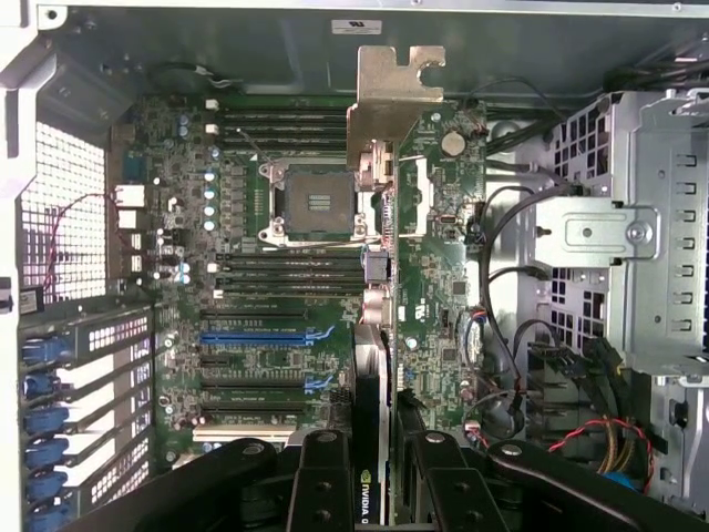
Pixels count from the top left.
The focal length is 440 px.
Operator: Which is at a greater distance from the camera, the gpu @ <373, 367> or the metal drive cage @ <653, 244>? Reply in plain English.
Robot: It would be the metal drive cage.
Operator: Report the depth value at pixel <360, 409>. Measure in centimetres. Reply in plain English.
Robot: 13 centimetres or so.
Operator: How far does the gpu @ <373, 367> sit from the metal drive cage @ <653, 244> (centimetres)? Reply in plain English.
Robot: I'd say 26 centimetres.
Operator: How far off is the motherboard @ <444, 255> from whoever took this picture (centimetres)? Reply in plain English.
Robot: It's roughly 38 centimetres from the lens.
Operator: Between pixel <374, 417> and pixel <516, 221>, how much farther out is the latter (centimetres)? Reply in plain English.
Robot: By about 26 centimetres.
